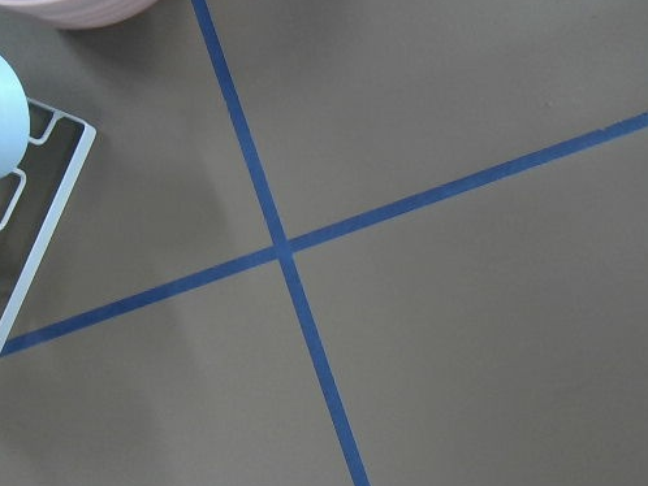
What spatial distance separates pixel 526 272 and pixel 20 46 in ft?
1.282

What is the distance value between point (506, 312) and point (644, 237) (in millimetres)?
105

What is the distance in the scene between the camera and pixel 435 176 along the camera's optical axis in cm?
41.2

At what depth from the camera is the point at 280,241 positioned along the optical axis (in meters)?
0.415

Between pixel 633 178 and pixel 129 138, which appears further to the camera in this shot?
pixel 129 138

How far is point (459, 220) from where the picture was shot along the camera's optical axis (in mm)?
406

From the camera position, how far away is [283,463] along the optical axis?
1.293 feet

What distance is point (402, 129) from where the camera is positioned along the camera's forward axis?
1.372 ft

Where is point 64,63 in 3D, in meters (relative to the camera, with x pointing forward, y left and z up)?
(0.445, 0.184, 0.128)

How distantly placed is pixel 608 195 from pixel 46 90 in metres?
0.397

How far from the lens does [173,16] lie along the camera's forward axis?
44.3 cm

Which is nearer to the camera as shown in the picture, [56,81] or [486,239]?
[486,239]

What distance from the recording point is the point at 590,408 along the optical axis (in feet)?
1.252

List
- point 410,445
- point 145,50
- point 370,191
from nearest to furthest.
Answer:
point 410,445 → point 370,191 → point 145,50

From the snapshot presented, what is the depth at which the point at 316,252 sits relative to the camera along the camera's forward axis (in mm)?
411

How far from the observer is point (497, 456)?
38.3cm

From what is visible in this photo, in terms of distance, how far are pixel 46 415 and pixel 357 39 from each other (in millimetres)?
334

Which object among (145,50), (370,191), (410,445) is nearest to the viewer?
(410,445)

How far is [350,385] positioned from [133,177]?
207 mm

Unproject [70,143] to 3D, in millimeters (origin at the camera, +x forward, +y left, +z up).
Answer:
(430, 175, 69)

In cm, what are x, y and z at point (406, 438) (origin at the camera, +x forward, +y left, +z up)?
(38.9, -5.4, -12.8)

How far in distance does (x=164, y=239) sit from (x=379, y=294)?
5.97 inches

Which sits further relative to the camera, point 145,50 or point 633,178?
point 145,50
